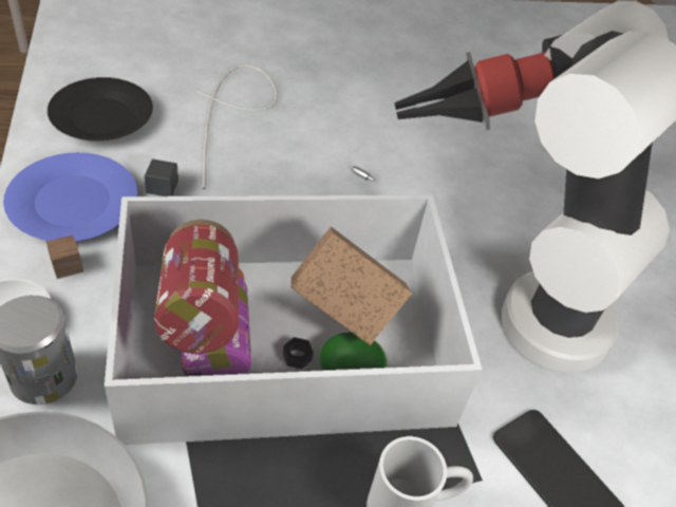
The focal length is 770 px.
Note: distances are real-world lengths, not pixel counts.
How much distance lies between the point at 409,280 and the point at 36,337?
1.553 ft

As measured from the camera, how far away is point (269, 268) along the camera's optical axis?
101.2 cm

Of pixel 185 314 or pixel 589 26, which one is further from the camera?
pixel 589 26

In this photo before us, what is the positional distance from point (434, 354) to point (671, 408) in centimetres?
29.5

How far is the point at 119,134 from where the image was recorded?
113.8 centimetres

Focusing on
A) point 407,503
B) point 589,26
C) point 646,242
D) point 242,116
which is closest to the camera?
point 407,503

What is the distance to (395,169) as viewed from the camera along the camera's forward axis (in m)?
1.175

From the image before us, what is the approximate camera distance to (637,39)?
766mm

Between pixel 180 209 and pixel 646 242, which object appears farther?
pixel 180 209

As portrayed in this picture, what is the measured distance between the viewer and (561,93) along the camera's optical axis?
0.745 metres

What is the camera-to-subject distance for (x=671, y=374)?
0.972m

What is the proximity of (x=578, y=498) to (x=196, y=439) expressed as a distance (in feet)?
1.382

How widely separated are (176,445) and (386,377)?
0.801ft

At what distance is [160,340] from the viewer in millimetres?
919

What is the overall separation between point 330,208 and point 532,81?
11.76 inches

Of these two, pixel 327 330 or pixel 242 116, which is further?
pixel 242 116

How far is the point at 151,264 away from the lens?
99.4 centimetres

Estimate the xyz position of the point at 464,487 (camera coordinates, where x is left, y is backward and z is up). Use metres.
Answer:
(-0.130, -0.789, -0.241)

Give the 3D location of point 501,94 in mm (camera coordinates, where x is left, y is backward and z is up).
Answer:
(-203, -955, 198)

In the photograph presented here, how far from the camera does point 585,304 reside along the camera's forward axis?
2.832 feet

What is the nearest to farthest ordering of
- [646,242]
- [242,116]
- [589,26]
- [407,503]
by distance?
1. [407,503]
2. [646,242]
3. [589,26]
4. [242,116]

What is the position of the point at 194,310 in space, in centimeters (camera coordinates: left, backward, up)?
(13.9, -74.3, -5.5)

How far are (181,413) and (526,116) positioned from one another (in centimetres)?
80.5
